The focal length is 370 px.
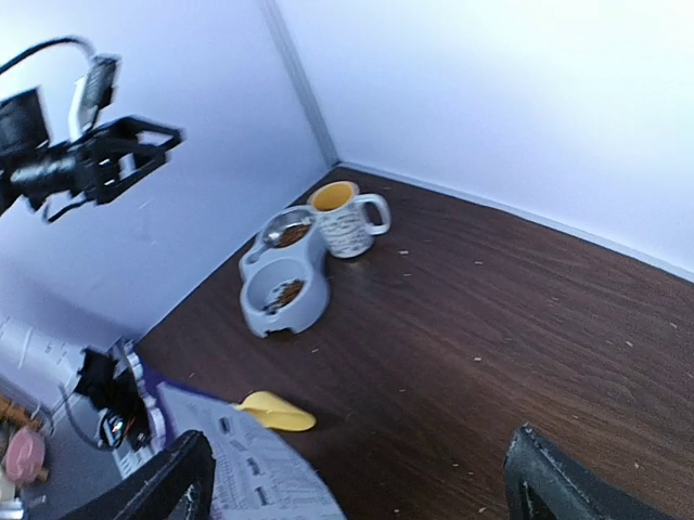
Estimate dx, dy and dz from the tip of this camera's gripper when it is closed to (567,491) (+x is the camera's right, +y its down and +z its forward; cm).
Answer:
(4.4, -0.5, -3.4)

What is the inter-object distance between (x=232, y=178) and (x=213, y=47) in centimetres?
31.1

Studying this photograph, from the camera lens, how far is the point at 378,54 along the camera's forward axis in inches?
25.54

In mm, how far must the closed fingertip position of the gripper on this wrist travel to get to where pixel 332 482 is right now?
400

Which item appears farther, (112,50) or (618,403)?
(112,50)

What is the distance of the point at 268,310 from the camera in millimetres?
656

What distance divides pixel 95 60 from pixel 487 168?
0.65 m

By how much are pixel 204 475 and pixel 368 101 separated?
2.596ft

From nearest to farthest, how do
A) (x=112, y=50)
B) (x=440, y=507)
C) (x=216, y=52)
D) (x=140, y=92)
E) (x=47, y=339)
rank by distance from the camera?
1. (x=440, y=507)
2. (x=47, y=339)
3. (x=112, y=50)
4. (x=140, y=92)
5. (x=216, y=52)

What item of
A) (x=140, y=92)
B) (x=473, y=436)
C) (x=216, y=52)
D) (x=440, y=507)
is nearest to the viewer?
(x=440, y=507)

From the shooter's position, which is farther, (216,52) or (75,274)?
(216,52)

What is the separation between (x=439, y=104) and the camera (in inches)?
25.06

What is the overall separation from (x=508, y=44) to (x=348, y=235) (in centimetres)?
42.1

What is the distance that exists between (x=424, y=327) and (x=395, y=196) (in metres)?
0.35

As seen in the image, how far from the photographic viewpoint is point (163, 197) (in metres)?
0.72

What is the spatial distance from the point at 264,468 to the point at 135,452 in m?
0.41

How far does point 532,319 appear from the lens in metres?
0.49

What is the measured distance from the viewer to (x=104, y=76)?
0.926 feet

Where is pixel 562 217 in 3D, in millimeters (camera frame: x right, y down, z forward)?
(383, -74, 596)

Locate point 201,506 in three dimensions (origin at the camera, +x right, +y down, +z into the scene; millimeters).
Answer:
(-42, 70, 81)

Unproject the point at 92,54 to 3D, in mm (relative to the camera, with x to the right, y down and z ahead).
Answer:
(-488, -382, 498)

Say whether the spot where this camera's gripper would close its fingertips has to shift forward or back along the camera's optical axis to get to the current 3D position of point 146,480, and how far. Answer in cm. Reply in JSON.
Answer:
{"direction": "back", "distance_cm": 3.0}

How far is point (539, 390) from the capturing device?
1.363ft

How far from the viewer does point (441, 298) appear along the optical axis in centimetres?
57.0

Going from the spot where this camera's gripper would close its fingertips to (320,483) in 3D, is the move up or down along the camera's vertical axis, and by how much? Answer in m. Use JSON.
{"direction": "down", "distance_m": 0.192}

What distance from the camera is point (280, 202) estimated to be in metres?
0.94
